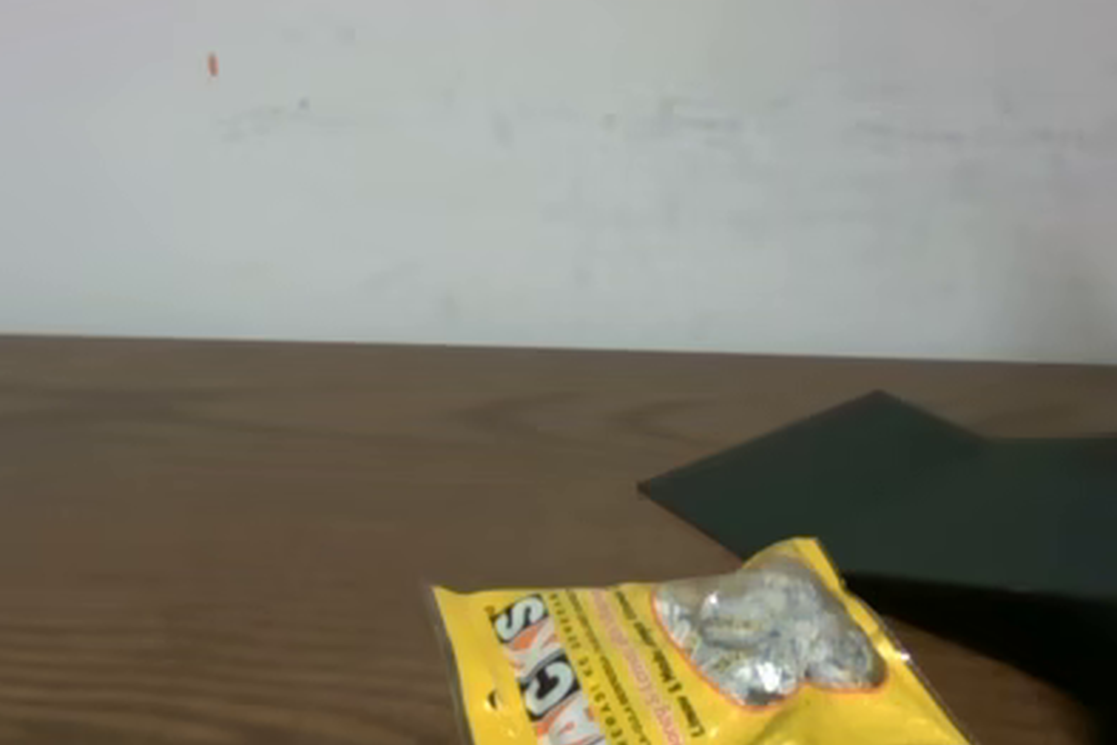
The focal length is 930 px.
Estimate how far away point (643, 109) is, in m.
0.56
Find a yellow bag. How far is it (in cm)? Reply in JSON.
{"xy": [646, 689], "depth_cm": 30.1}
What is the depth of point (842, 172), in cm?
57.5
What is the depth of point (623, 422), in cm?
53.4
